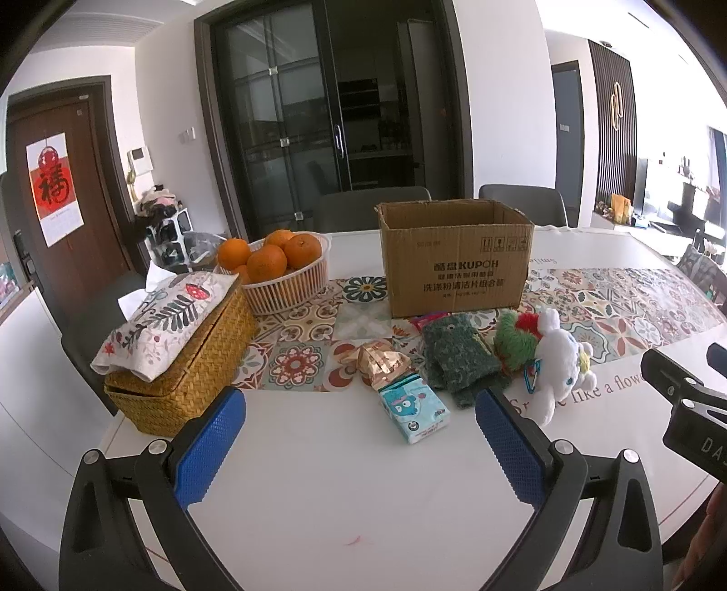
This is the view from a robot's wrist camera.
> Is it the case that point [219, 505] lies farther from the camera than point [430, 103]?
no
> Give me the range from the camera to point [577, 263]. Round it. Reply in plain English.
Point [577, 263] sits about 0.53 m away.
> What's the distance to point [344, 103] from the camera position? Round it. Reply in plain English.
About 1.44 m.
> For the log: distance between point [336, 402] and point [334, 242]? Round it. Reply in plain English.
About 0.53 m apart.
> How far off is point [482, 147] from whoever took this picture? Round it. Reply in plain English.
Its depth is about 1.28 m.
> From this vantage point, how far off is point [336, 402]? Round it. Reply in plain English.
The depth is 0.33 m.
